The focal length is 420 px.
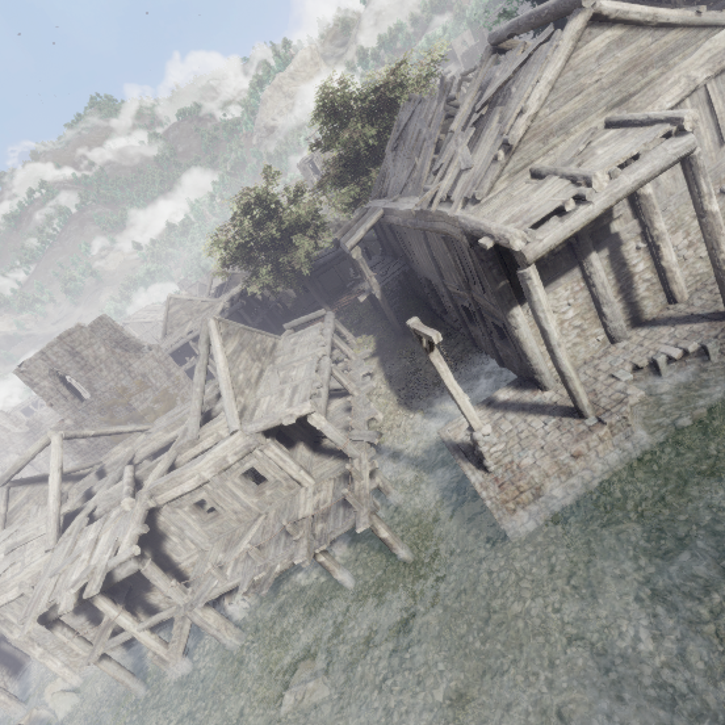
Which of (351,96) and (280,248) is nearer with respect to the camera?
(351,96)

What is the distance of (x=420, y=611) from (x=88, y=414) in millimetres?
28836

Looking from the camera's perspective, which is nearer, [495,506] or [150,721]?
[495,506]

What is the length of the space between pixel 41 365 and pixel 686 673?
116 ft

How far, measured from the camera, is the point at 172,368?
111 feet

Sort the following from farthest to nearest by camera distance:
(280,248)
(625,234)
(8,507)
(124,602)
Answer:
(280,248) > (8,507) > (124,602) > (625,234)

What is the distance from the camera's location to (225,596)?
1552cm

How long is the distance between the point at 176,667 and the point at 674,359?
19.0m

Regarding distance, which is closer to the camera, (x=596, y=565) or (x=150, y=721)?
(x=596, y=565)

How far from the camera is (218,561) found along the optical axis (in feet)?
47.1

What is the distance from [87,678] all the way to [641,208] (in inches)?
1087

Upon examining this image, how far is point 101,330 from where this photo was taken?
33.7 m

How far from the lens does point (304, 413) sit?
1352cm

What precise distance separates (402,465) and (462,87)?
2576 inches

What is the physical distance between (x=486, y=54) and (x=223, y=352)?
13.5 m

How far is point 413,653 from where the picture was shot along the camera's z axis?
10.4m

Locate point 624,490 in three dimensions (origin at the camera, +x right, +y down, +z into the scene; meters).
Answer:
(6.59, 3.24, 10.30)

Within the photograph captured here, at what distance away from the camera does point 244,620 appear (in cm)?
1492

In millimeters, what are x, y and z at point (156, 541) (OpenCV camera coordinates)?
(-7635, 6700, 15556)

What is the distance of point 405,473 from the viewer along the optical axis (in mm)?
15695

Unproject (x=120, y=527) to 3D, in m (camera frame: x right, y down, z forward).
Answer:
(-8.02, 5.49, 13.90)

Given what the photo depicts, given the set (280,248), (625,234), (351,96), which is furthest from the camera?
(280,248)

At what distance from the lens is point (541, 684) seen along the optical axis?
816 centimetres
